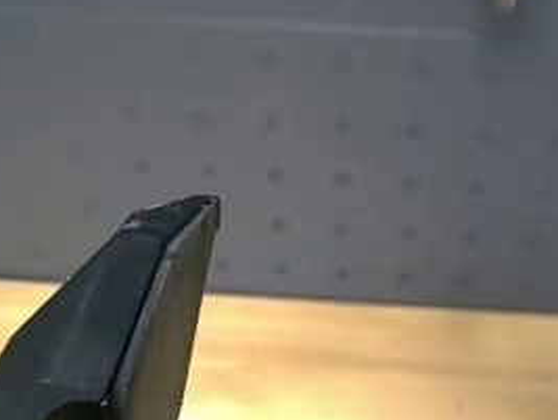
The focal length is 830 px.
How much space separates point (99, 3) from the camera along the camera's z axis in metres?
0.264

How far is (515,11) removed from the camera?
9.51 inches

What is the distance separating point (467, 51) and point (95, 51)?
0.119 meters

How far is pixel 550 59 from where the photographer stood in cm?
25.1

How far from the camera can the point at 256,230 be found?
1.049ft

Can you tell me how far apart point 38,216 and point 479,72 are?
0.578 ft

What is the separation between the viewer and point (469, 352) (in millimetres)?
324

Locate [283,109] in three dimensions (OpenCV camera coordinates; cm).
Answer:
(0.1, -3.3, 28.0)

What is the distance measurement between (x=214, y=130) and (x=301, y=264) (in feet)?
0.228

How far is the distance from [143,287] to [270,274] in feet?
0.795

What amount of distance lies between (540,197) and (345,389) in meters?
0.106

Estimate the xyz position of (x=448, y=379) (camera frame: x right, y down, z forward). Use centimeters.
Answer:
(6.5, 6.6, 31.7)

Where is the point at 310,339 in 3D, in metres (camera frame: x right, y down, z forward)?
(0.013, 0.054, 0.344)

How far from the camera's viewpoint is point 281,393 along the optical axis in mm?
326

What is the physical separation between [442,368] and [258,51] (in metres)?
0.143

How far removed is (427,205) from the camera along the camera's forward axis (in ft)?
0.981

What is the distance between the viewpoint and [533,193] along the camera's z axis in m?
0.288

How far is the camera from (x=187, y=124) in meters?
0.290
